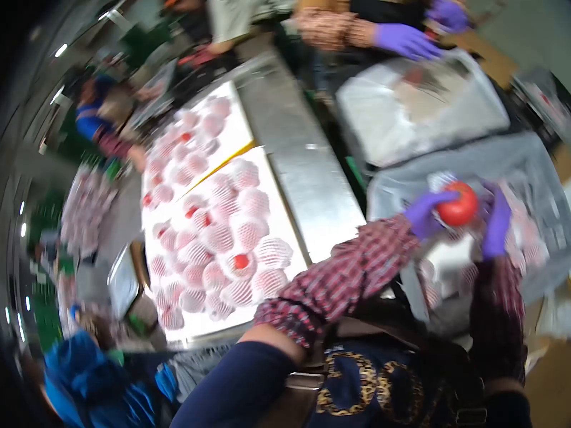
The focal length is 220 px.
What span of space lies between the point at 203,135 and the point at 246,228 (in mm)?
489

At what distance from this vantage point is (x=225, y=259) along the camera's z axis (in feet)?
1.750

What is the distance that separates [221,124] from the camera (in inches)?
30.65

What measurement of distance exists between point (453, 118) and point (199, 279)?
778mm

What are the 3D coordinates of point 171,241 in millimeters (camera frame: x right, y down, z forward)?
(-373, 85, 641)

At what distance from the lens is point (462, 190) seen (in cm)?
25.7

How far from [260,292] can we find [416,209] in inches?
14.19

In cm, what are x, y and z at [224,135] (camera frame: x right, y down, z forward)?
(-23.1, -28.7, 75.2)

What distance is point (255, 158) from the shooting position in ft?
2.073

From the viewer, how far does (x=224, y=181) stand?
1.979 ft

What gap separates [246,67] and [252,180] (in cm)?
72.3

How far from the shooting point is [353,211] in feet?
1.698

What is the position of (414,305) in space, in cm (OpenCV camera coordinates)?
(22.2, 16.3, 31.3)

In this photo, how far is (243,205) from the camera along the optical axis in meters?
0.577

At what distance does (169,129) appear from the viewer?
87.6 cm

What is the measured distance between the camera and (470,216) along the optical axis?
0.253 m
